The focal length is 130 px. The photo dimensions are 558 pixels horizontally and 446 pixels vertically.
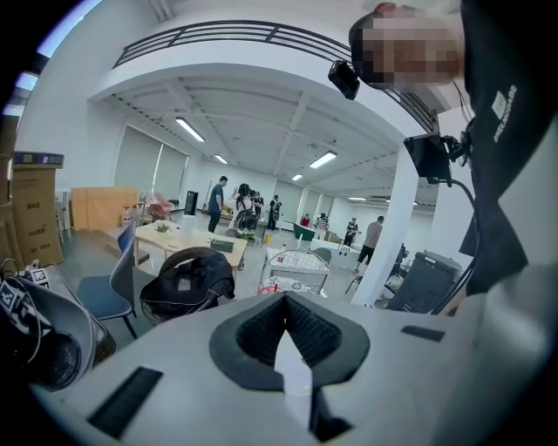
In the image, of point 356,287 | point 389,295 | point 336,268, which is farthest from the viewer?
point 336,268

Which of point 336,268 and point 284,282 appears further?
point 336,268

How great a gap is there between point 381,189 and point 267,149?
3.65 meters

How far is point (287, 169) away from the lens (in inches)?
172.25

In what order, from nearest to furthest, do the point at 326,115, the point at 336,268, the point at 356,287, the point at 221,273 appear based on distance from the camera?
1. the point at 221,273
2. the point at 326,115
3. the point at 356,287
4. the point at 336,268

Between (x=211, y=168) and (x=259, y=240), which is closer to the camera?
(x=259, y=240)

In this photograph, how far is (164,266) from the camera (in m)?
0.68

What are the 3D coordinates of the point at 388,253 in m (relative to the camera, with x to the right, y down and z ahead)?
(1.306, 0.351, 1.289)

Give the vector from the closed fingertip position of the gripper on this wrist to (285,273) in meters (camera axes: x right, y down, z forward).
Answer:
(0.051, 0.435, 1.139)

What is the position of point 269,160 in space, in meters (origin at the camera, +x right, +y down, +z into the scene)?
(-0.332, -2.162, 4.204)

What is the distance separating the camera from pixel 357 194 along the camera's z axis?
3988mm

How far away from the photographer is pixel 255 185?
15.575ft

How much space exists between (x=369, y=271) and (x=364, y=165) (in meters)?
2.32

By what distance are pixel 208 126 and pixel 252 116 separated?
4.315 ft

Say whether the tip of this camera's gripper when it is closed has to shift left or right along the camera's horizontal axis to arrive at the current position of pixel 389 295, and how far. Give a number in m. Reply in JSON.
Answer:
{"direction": "right", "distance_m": 2.104}

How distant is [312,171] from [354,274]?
11.080 feet

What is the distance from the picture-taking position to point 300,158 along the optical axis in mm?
3479

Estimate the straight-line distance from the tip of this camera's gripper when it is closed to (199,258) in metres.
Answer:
0.88

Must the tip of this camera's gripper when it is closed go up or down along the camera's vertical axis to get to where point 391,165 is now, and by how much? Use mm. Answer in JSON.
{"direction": "up", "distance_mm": 1121}

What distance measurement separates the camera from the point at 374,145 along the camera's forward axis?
1761 millimetres

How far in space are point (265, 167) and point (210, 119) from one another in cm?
245.4

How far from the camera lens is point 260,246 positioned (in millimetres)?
3551

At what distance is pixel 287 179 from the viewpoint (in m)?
4.58

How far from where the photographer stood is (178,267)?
27.49 inches

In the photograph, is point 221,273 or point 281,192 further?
point 281,192

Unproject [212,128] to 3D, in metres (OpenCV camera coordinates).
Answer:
(-1.616, -2.301, 2.534)

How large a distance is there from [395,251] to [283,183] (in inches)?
156.93
